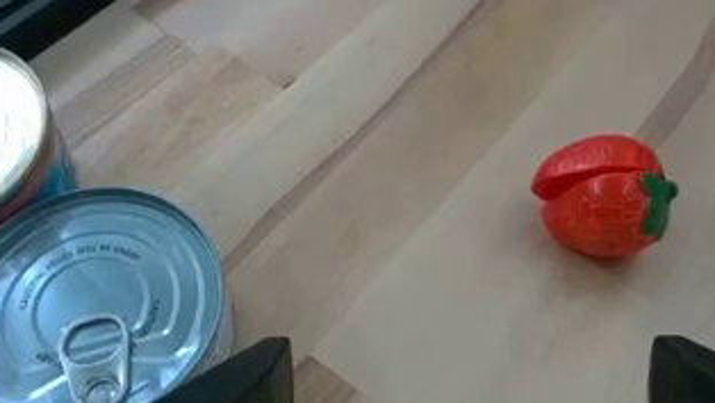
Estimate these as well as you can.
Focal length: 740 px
Between the spot at (x=178, y=183) and the spot at (x=21, y=196), the one that comes first in depth is the spot at (x=21, y=196).
Taking depth into account, the spot at (x=702, y=376) and the spot at (x=165, y=349) are 17.6 centimeters apart.
The picture puts the spot at (x=634, y=315) at a depth of 26.7 centimeters.
The spot at (x=702, y=376) has a depth from the camera of 8.6 centimeters.
The camera sees the spot at (x=165, y=349) at a depth of 22.8 centimeters.
The distance from the camera to the spot at (x=326, y=60) is 33.5 centimeters.
The camera sees the spot at (x=317, y=288) at a depth of 27.5 centimeters.
